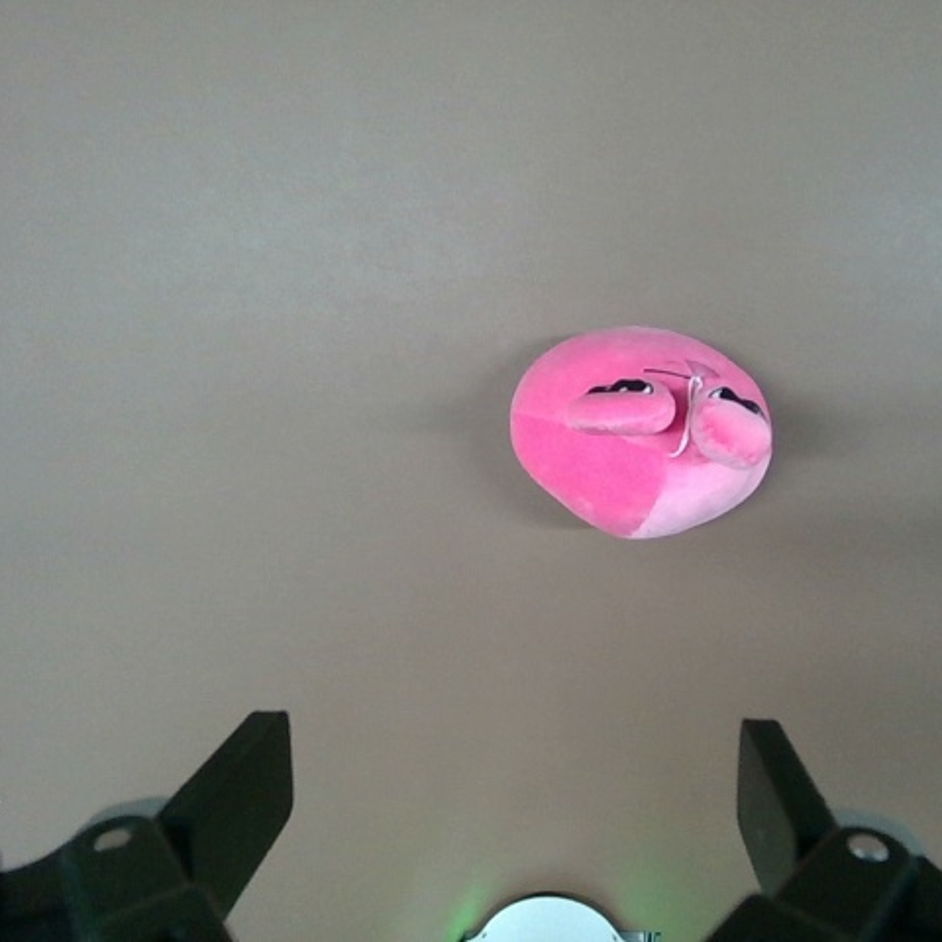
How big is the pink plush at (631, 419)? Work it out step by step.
True size ≈ 17.0 cm
Opposite edges: (548, 351), (735, 504)
Size in the image = sqrt((735 - 548)^2 + (504 - 351)^2) = 242 px
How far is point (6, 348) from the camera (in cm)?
62.5
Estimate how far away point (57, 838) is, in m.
0.715
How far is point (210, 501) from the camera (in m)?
0.645
